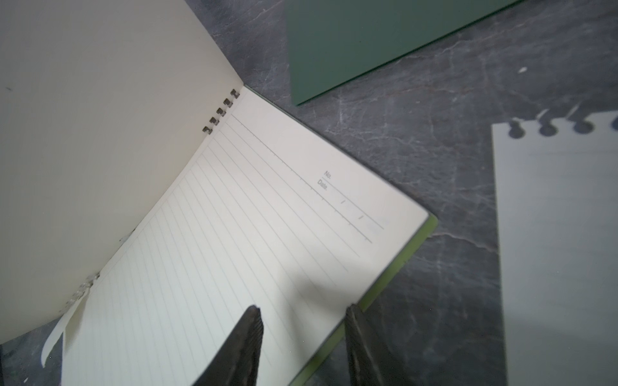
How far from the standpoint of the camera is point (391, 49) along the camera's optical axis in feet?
0.444

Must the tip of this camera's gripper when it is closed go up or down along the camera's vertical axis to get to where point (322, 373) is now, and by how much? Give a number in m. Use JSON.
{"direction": "down", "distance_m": 0.025}

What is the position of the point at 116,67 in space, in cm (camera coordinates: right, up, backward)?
(-10.5, 6.6, -12.1)

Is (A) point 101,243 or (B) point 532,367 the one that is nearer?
(B) point 532,367

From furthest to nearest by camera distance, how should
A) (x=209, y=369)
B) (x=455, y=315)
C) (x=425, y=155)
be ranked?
(x=425, y=155) > (x=455, y=315) > (x=209, y=369)

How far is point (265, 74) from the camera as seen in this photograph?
18.8 centimetres

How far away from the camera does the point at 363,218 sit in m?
0.109

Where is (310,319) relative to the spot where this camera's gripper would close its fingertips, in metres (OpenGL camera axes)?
(0.003, -0.007, -0.010)

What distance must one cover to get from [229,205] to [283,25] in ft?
0.538

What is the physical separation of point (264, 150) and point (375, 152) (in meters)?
0.076

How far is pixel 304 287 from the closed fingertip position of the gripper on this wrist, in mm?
17

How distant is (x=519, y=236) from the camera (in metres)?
0.082

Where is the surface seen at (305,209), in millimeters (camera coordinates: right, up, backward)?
(1, -9, -125)

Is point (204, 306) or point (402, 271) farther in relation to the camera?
point (204, 306)

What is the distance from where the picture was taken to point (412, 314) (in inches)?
3.51

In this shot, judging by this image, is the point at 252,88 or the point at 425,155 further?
the point at 252,88

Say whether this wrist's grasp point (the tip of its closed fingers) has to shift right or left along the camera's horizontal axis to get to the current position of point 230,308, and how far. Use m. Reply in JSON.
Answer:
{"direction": "left", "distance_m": 0.043}

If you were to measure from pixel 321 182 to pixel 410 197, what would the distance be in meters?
0.047

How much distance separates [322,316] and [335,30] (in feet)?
0.596

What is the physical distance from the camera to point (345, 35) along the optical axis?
0.517 feet

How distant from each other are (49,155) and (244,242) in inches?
4.55

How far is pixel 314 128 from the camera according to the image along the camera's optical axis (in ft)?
0.473

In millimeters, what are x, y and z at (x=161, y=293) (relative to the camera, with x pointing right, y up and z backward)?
(-101, -67, -155)

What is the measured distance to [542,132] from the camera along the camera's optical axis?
8.9 centimetres

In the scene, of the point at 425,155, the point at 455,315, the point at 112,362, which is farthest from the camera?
the point at 112,362

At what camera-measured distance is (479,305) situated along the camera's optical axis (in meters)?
0.081

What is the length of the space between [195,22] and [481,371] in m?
0.219
